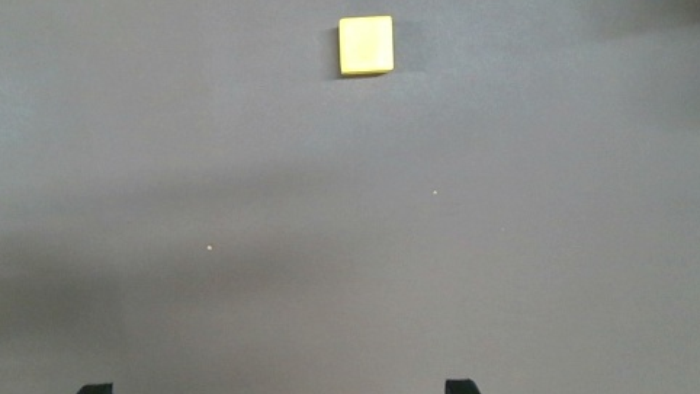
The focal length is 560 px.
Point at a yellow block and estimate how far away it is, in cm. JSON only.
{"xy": [366, 42], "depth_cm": 51.4}
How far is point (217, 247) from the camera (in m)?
0.59
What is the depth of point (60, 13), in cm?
56.5
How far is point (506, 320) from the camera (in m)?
0.59
